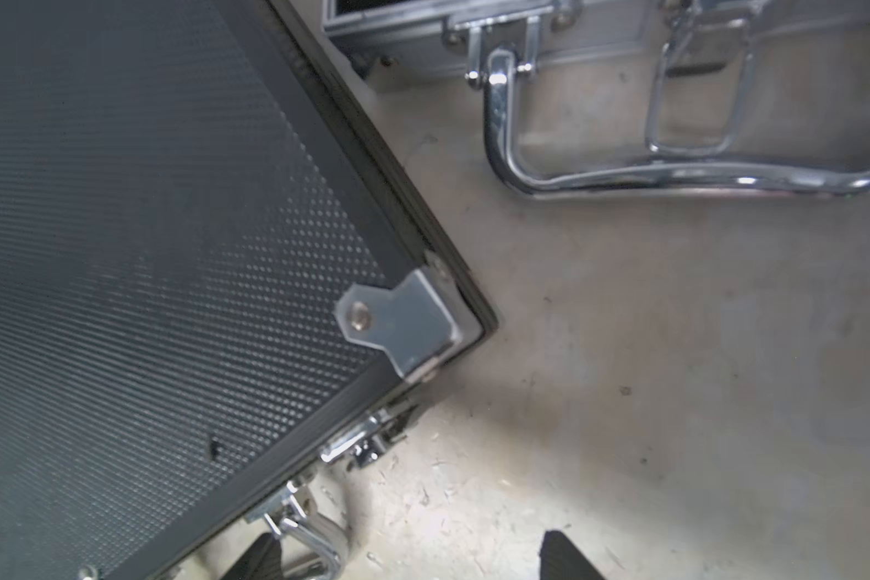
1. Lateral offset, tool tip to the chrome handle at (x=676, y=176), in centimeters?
7.2 right
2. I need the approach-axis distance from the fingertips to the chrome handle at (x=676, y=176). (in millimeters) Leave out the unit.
47
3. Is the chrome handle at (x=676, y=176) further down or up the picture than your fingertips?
up
